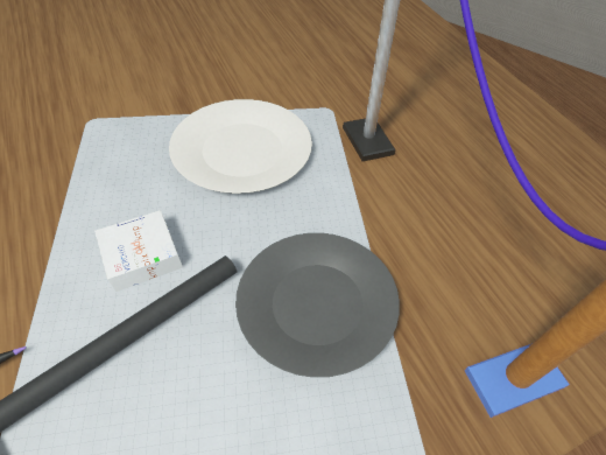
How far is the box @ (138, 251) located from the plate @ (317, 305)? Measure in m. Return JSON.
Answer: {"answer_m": 0.216}
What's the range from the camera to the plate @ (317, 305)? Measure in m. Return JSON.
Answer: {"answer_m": 0.479}
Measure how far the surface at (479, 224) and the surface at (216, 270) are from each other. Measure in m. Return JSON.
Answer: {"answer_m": 0.355}
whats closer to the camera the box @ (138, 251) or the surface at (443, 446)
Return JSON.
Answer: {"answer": "surface at (443, 446)"}
